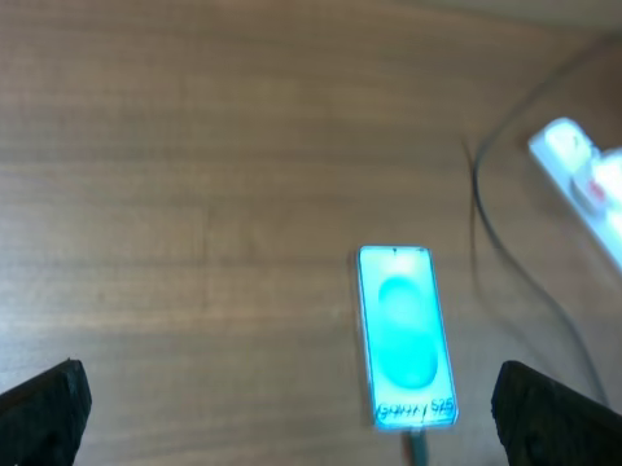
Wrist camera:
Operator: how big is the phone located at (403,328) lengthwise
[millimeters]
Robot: 149 millimeters.
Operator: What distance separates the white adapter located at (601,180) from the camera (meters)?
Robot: 0.410 meters.
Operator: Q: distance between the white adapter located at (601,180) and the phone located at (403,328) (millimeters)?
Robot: 256 millimeters.
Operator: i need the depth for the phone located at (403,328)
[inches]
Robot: 13.8 inches.
